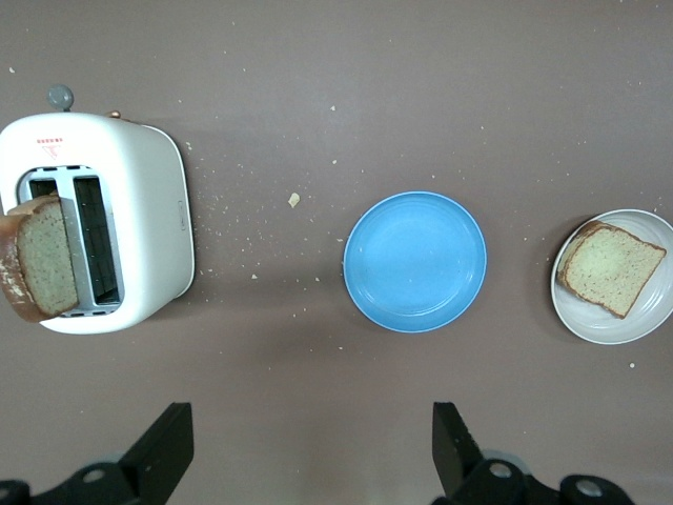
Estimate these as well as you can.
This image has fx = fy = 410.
(1) If you covered the half of the photo that does show the toaster, which half would stay visible, right or left?
(A) right
(B) left
Solution: A
(2) From the camera's own point of view, is the toaster toward its right or left?
(A) right
(B) left
Solution: B
